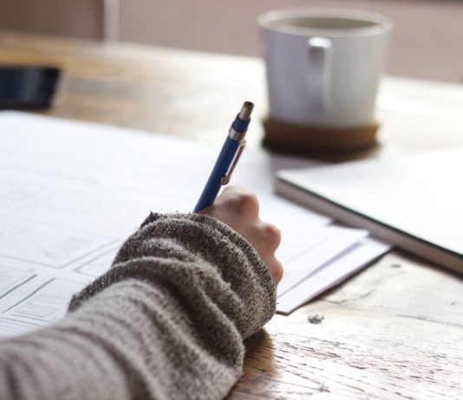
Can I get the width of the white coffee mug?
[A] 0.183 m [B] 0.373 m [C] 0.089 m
C
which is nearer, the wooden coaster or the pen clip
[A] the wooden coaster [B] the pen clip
B
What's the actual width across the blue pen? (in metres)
0.011 m
